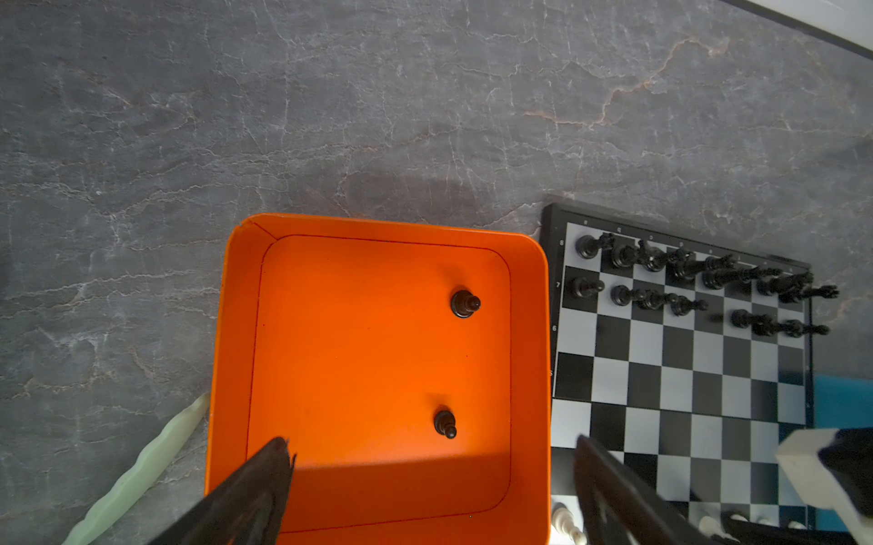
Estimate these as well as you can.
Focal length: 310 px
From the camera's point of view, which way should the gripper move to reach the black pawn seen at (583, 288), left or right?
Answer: right
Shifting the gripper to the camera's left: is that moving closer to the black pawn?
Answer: no
